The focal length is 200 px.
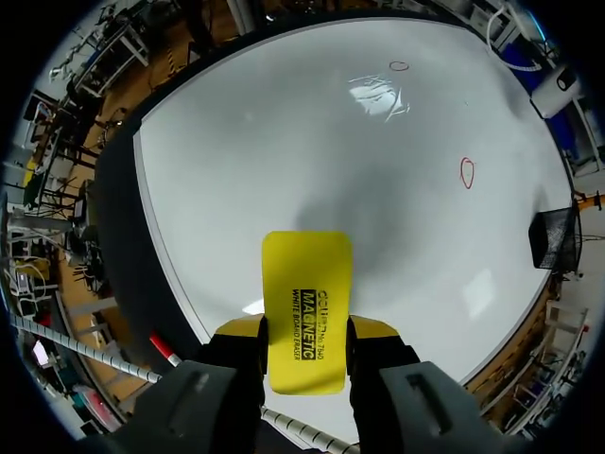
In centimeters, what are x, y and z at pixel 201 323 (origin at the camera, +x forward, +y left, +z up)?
(17.6, 11.3, -9.9)

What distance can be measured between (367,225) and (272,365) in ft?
0.440

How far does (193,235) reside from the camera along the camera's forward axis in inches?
7.12

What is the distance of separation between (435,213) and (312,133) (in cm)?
14.5

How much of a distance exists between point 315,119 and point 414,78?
0.532 feet

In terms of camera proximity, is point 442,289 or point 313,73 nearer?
point 442,289

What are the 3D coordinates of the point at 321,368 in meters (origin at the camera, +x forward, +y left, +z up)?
(0.090, -0.008, -0.075)

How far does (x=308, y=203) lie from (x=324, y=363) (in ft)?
0.421

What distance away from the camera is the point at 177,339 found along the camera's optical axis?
181 millimetres

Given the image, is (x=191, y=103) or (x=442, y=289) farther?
(x=191, y=103)

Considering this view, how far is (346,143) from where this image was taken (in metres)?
0.176

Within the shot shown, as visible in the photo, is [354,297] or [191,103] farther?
[191,103]

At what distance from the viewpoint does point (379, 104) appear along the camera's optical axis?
0.581 ft

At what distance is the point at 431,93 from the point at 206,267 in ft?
1.112

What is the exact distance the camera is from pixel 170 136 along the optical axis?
19.1 cm

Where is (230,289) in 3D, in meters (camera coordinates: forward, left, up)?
(0.175, 0.074, -0.056)

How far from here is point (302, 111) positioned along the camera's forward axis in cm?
18.1

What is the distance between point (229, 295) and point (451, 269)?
225 mm

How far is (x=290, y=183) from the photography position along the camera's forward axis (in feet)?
0.582

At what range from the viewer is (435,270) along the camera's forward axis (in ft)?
0.541

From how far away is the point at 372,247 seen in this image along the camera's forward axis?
0.170 meters
